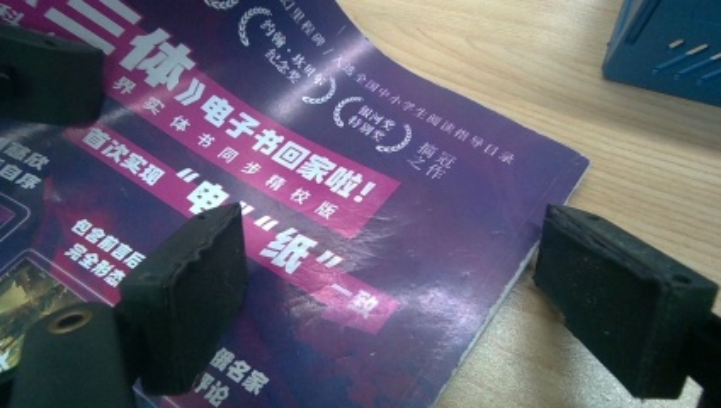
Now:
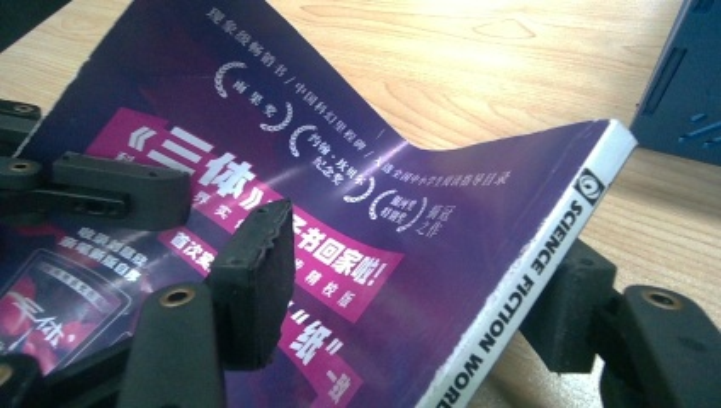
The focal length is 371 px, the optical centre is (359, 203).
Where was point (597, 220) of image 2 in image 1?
[583, 146]
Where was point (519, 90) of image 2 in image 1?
[495, 27]
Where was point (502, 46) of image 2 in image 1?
out of view
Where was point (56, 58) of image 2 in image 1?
out of view
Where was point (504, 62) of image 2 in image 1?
[477, 0]
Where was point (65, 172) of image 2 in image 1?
moved
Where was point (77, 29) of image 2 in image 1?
out of view
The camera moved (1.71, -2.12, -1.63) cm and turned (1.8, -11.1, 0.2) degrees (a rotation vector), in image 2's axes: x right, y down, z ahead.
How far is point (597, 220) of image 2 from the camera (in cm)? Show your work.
In image 1: (583, 146)
Lens distortion: small
Corrected for the turn = (583, 146) rotated by (-1.8, 11.1, -0.2) degrees = (694, 149)
Shift in x = 694 − 597 = 97 px
Pixels from centre = 694 − 359 = 335 px
Depth = (focal length × move right − pixels from centre × move ahead) / shift = (371 × 1.71 − 335 × (-1.63)) / 97 = (634.41 − (-546.05)) / 97 = 1180.46 / 97 = 12.2 cm
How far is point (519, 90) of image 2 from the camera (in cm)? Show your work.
In image 1: (495, 27)
Lens distortion: small
Corrected for the turn = (495, 27) rotated by (-1.8, 11.1, -0.2) degrees = (580, 24)
Shift in y = 24 − 90 = -66 px
Pixels from centre = 24 − 203 = -179 px
Depth = (focal length × move down − pixels from centre × move ahead) / shift = (371 × (-2.12) − (-179) × (-1.63)) / (-66) = (-786.52 − 291.77) / (-66) = -1078.29 / (-66) = 16.3 cm
